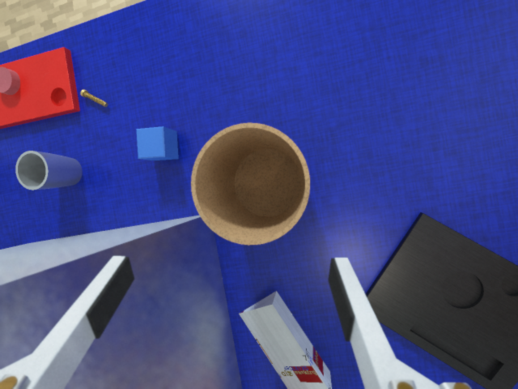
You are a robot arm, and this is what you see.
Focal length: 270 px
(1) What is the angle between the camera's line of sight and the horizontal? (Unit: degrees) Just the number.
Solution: 79
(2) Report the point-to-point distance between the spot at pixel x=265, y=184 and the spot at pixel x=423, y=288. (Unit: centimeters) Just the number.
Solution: 20.3
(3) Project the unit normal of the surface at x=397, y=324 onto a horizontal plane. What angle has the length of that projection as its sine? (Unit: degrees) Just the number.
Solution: 0
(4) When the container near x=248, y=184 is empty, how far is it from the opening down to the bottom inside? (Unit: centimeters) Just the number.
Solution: 9.8
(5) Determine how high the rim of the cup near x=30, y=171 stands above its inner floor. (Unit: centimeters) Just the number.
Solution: 5.0
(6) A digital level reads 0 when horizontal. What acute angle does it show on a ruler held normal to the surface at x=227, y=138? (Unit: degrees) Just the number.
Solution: 2
